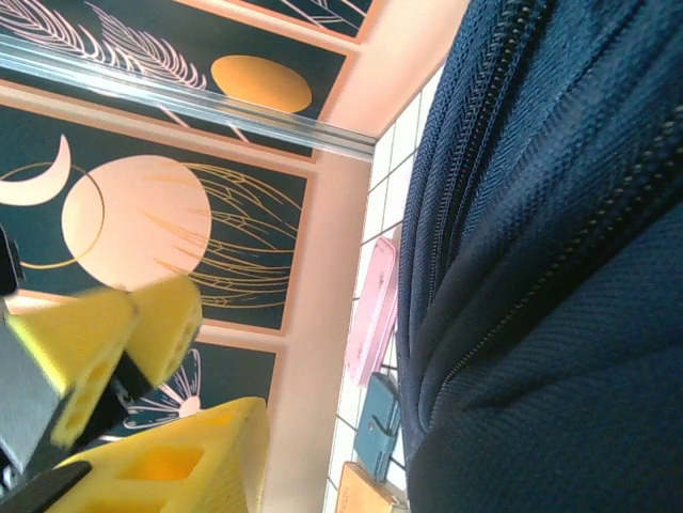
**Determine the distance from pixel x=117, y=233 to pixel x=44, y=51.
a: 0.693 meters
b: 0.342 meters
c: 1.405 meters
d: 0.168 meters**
b

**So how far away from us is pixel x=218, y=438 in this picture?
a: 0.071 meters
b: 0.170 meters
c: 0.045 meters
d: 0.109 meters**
a

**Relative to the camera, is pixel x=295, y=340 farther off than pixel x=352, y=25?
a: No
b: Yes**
b

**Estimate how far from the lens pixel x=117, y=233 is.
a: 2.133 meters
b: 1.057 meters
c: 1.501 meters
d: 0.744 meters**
d

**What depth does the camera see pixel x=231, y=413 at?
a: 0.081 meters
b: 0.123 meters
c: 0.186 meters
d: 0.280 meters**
a

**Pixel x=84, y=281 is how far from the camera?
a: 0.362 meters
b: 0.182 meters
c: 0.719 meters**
c

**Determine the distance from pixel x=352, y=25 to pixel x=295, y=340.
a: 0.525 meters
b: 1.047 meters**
a

